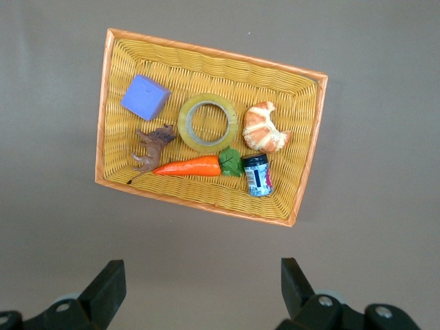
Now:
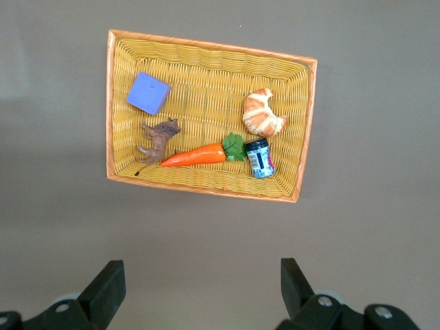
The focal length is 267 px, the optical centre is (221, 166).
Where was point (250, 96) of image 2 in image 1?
[251, 110]
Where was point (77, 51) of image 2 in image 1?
[78, 47]
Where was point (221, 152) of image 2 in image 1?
[216, 166]
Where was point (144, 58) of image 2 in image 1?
[145, 60]
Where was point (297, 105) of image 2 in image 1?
[302, 122]
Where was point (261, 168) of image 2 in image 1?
[258, 186]
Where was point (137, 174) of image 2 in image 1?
[127, 181]
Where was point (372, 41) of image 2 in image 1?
[393, 59]
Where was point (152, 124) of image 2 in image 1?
[147, 130]
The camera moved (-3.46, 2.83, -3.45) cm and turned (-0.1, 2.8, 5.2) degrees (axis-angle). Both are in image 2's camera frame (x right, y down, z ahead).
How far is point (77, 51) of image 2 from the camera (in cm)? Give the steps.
In image 1: (78, 47)
Lens distortion: small
Without the rotation = (78, 47) rotated by (0.1, -2.8, -5.2) degrees = (50, 57)
Shift in x = 50 - 77 = -27 px
Pixels from centre = 50 - 221 = -171 px
Depth = (focal length × move right - pixels from centre × move ahead) / shift = (267 × (-3.46) - (-171) × (-3.45)) / (-27) = (-923.82 - 589.95) / (-27) = -1513.77 / (-27) = 56.1 cm
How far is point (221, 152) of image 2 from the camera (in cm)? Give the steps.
In image 1: (216, 166)
Lens distortion: small
Without the rotation = (216, 166) rotated by (0.1, -2.8, -5.2) degrees = (203, 167)
Shift in x = 203 - 221 = -18 px
Pixels from centre = 203 - 221 = -18 px
Depth = (focal length × move right - pixels from centre × move ahead) / shift = (267 × (-3.46) - (-18) × (-3.45)) / (-18) = (-923.82 - 62.1) / (-18) = -985.92 / (-18) = 54.8 cm
